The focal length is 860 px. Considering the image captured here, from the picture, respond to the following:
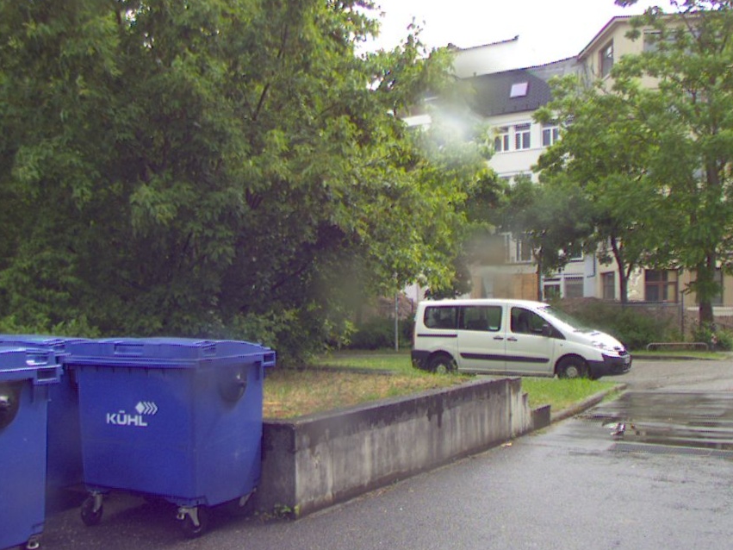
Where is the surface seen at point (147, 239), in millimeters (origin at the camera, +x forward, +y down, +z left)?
(10795, -453, 2817)

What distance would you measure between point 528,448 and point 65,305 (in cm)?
575

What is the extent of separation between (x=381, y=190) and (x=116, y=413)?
18.8 feet

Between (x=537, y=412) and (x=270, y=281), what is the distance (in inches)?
161

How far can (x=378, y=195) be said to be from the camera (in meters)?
11.2

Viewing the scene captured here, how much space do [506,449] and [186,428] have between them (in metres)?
5.50

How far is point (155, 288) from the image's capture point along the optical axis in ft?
34.0

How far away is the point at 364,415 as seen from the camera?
728 centimetres

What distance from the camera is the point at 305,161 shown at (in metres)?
9.74

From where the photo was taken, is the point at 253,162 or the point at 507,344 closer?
the point at 253,162

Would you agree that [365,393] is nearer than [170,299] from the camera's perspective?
Yes

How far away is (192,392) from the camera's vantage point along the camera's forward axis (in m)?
5.55

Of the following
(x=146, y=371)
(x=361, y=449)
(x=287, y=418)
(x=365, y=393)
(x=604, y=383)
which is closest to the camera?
(x=146, y=371)

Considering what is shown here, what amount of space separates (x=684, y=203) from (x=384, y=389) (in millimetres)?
32423

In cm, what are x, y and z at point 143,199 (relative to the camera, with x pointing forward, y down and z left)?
(865, -75, 230)

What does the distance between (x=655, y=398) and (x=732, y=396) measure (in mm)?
1292

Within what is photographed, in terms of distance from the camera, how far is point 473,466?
28.9ft

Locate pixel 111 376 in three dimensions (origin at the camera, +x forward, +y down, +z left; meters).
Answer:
(5.84, 0.69, 1.80)

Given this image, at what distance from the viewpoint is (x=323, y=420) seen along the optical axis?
6642 mm

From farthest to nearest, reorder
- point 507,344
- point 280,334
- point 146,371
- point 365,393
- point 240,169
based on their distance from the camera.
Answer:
point 507,344 → point 280,334 → point 240,169 → point 365,393 → point 146,371

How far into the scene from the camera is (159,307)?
10411 millimetres

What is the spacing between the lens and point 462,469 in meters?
8.73
